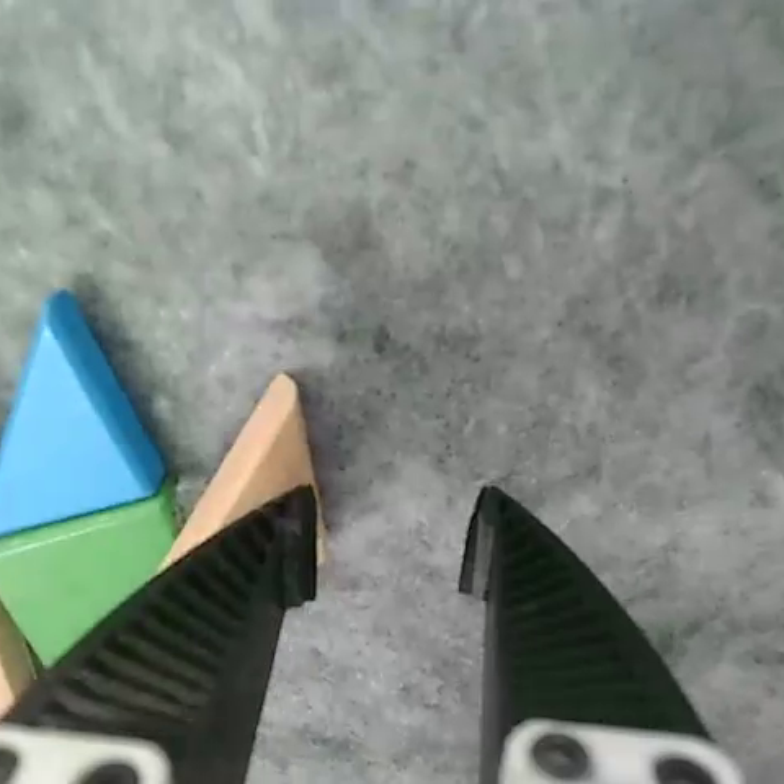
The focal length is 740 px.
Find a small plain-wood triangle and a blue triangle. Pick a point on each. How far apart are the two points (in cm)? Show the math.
Small plain-wood triangle: pixel (265, 464), depth ~ 11.1 cm
Blue triangle: pixel (77, 449), depth ~ 11.4 cm
Difference across the image ~ 2.9 cm
Depth difference = 11.4 - 11.1 = 0.3 cm
Distance = sqrt(difference across the image**2 + depth difference**2) = sqrt(2.9**2 + 0.3**2) = 2.9 cm
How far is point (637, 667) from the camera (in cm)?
8.5
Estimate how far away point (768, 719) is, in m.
0.142
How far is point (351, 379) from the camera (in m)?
0.115
